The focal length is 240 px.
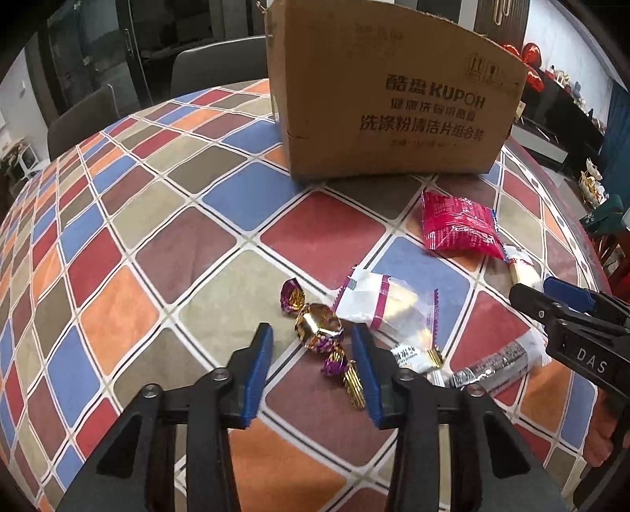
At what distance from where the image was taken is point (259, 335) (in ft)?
0.342

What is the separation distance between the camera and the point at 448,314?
13.6 cm

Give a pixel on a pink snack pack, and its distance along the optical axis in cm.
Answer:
(456, 224), 15.0 cm

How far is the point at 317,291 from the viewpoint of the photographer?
0.476 feet

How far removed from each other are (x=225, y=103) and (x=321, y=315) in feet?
1.244

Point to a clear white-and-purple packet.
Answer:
[382,305]

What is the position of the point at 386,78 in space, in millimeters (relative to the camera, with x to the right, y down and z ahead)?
(48, -124, 118)

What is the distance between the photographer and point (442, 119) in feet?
0.485

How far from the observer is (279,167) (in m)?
0.207

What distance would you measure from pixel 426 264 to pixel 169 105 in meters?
0.533

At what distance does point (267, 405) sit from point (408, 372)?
0.075 meters

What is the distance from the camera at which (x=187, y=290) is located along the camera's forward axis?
14.4cm

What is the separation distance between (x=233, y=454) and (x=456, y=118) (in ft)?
0.921

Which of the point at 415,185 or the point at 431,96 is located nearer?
the point at 431,96

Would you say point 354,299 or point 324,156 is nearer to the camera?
point 354,299

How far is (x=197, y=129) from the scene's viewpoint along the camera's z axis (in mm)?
264

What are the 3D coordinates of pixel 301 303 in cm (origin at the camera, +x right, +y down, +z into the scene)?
(-0.6, 2.0, 13.5)

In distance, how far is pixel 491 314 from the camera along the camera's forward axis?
13.4cm

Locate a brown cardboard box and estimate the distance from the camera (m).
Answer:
[398, 90], 0.126 m

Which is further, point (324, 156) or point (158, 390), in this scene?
point (324, 156)
